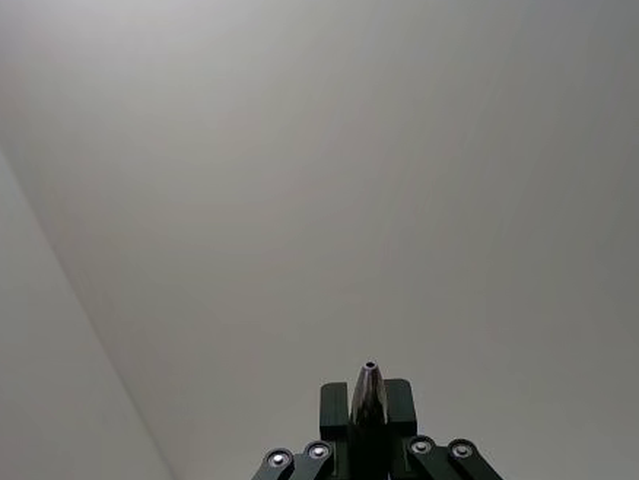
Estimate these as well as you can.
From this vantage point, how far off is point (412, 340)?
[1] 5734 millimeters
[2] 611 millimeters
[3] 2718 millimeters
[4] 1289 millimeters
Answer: [2]
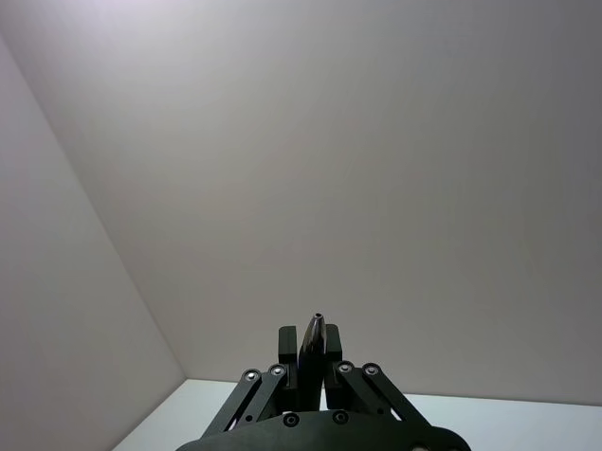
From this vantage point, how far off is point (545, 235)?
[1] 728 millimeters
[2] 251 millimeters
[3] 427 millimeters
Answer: [3]
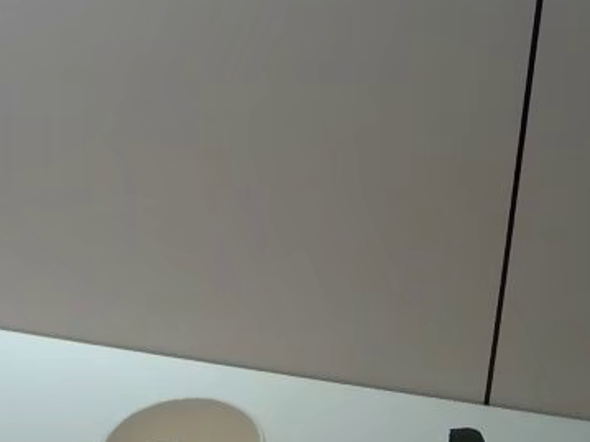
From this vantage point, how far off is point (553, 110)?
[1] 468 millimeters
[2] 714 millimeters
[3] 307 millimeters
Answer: [1]
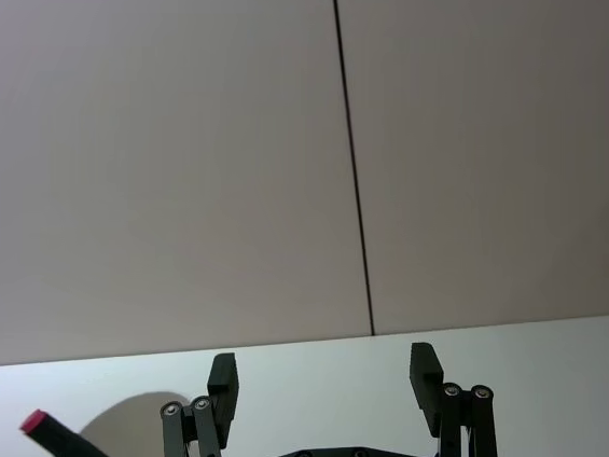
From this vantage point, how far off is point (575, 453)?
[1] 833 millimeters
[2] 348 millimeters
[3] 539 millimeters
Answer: [2]
